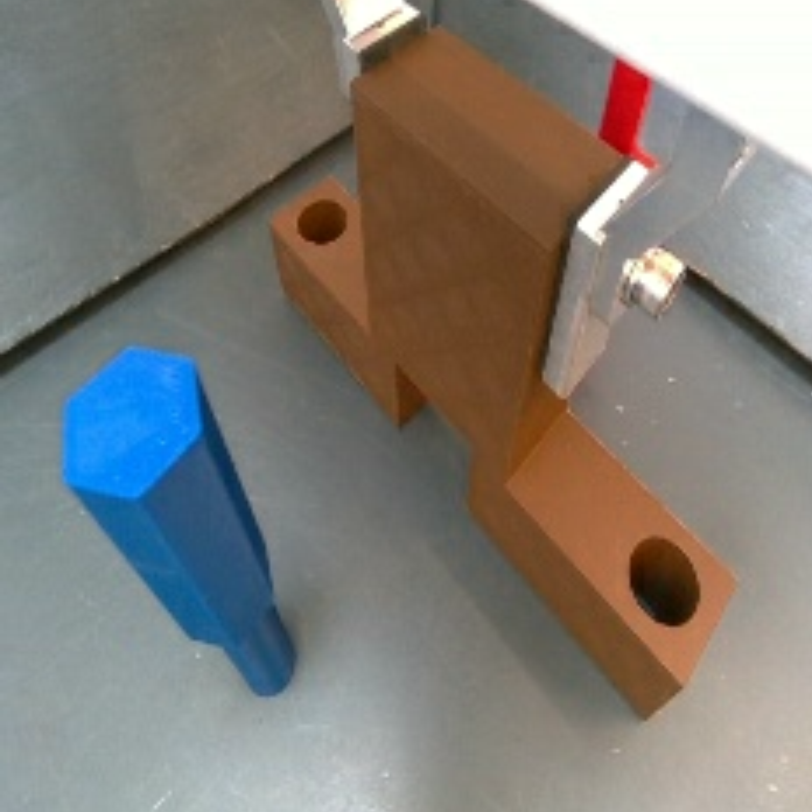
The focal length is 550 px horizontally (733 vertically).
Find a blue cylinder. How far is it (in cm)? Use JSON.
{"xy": [148, 456], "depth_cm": 8.3}
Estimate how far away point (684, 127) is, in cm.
9.2
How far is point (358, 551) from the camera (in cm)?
18.4
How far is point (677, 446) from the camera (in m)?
0.21
